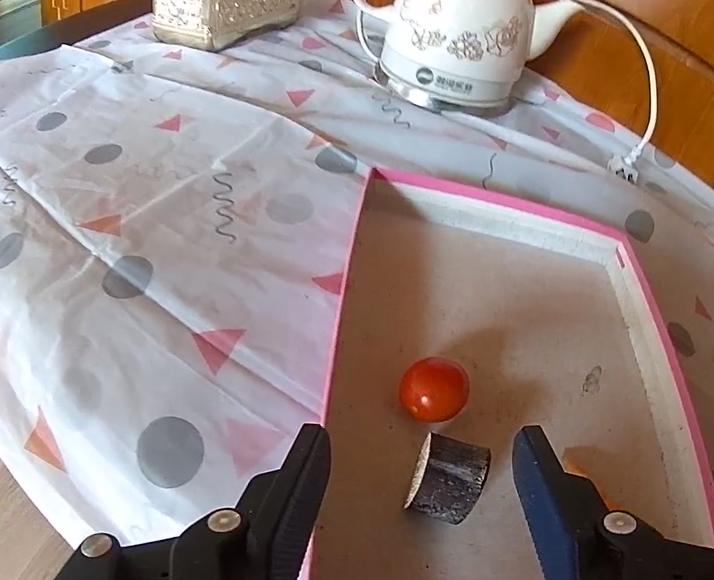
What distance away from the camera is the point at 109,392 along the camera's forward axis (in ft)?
0.585

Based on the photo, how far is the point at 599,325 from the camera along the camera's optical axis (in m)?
0.251

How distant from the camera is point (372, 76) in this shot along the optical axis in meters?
0.442

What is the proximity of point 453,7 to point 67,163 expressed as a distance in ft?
1.150

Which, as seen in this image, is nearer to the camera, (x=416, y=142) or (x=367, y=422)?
(x=367, y=422)

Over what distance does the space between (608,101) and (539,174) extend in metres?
0.231

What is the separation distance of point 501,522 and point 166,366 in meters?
0.163

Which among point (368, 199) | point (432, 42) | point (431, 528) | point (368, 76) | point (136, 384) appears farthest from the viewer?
point (368, 76)

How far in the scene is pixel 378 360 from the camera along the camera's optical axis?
0.209m

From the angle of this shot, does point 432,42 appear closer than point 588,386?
No

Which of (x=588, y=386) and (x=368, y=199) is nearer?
(x=588, y=386)

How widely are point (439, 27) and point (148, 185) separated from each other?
285 mm

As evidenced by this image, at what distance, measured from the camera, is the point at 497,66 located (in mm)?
379

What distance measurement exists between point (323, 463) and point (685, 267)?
0.378 metres

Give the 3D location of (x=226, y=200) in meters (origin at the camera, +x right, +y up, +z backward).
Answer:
(-0.084, 0.057, -0.276)

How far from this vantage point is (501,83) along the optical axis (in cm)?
40.5

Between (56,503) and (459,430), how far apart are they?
0.200 m

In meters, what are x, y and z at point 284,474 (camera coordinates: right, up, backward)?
(-0.017, -0.039, -0.091)

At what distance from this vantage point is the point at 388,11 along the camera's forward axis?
395 mm

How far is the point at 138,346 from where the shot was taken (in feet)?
0.642

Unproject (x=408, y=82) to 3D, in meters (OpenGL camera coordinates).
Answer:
(0.045, 0.208, -0.413)

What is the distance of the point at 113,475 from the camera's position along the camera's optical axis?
0.527 feet

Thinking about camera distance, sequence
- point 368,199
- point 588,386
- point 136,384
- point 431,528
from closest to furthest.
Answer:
point 431,528
point 136,384
point 588,386
point 368,199
